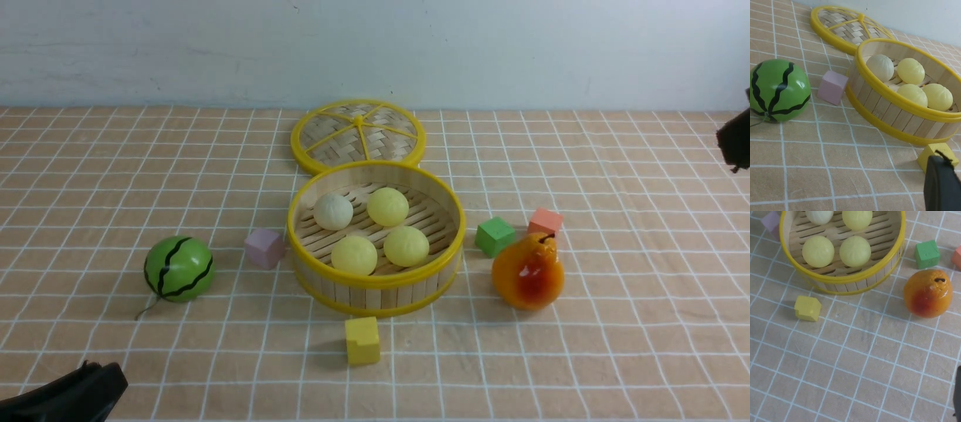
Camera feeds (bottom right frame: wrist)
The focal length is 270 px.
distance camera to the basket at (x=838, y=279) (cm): 44.9
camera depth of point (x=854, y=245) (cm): 46.3
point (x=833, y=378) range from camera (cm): 46.9
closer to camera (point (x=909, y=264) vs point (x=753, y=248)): point (x=909, y=264)
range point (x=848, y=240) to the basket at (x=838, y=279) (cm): 7.7
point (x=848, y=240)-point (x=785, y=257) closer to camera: point (x=848, y=240)
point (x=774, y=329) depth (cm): 51.7
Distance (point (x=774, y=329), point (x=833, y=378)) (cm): 15.2
